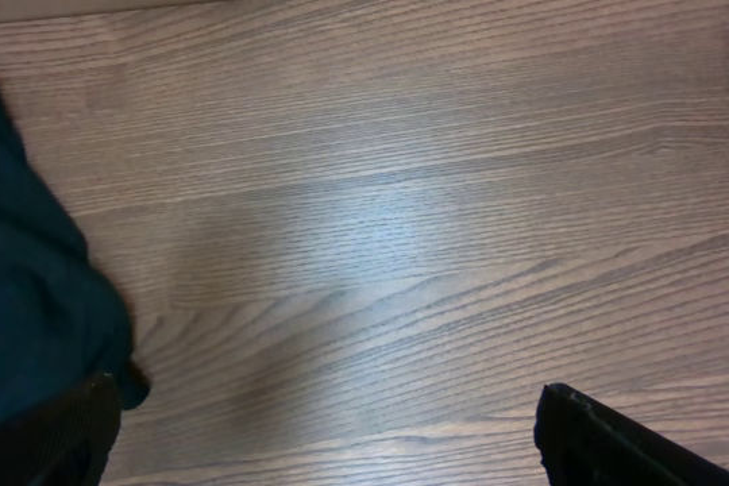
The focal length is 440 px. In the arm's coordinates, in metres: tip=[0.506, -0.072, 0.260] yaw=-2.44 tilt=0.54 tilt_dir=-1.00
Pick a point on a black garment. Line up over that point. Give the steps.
Black garment: at (12, 317)
Where the gripper would land: (304, 312)
Error right in the picture ≈ -0.211 m
Error up in the picture ≈ -0.003 m
Picture right, in the arm's axes = (cos(yaw), sin(yaw)) = (cos(-2.44), sin(-2.44)) = (-0.764, -0.645)
Picture up, in the arm's axes = (-sin(yaw), cos(yaw)) = (0.645, -0.764)
Move = error right * picture right + error up * picture up = -0.211 * (-0.764, -0.645) + (-0.003) * (0.645, -0.764) = (0.159, 0.138) m
Goal = tip + move = (0.506, -0.072) + (0.159, 0.138) = (0.665, 0.066) m
Distance to move = sqrt(0.159^2 + 0.138^2) = 0.211 m
Lined up before the move (within 0.02 m)? 0.211 >= 0.02, so no
